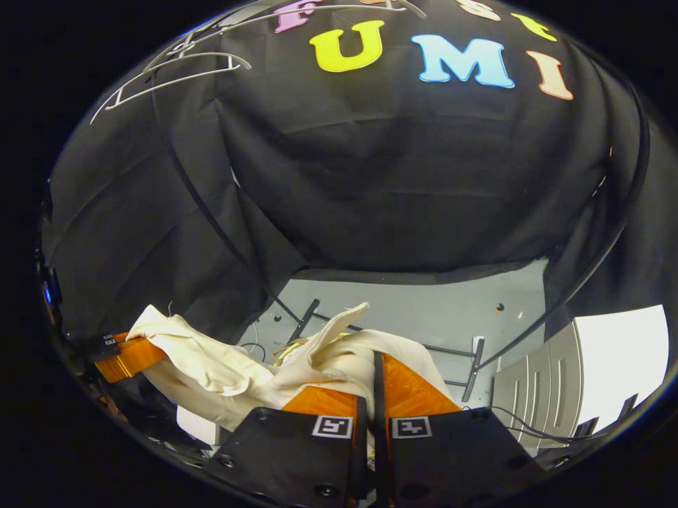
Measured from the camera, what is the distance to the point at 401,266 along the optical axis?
1.178 meters

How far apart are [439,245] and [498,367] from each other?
0.727 meters

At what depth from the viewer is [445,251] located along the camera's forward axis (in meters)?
1.042

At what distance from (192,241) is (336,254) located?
2.395 feet

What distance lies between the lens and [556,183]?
1.927 ft

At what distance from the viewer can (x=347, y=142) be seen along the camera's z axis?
73.9cm

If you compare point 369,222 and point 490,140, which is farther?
point 369,222

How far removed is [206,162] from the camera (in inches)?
29.97

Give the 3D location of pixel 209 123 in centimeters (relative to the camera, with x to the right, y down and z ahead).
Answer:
(-58.6, -62.7, 68.4)

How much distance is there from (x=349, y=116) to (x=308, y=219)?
55.8cm

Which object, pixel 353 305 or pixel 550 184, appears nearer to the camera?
pixel 550 184

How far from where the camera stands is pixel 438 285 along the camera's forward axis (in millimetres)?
1116

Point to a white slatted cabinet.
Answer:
(583,367)

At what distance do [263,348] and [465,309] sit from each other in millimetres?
1036

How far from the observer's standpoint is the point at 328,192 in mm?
918

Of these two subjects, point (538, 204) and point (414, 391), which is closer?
point (414, 391)

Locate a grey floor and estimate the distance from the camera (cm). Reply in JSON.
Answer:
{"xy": [414, 317], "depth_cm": 100.8}

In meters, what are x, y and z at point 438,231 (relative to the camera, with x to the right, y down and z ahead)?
(0.450, -0.122, 0.955)

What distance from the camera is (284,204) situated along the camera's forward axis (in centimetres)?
101.2

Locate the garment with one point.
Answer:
(335, 356)
